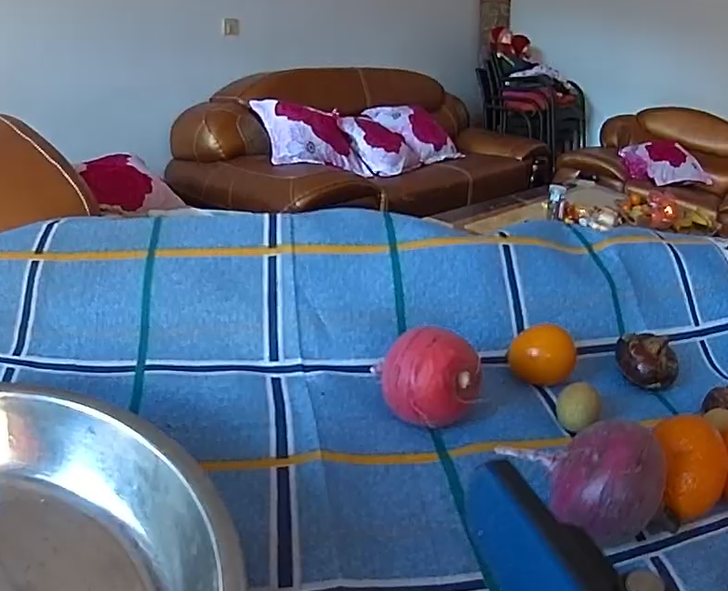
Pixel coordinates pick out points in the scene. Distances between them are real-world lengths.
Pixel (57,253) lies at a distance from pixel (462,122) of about 11.7 ft.
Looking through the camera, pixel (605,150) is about 11.1 ft away.
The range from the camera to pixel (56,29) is 6.4 ft.
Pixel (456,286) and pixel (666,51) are 13.4 ft apart.
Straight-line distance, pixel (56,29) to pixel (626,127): 11.2 ft.
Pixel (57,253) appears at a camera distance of 1.1 ft.
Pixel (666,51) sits 11.1 ft from the camera.
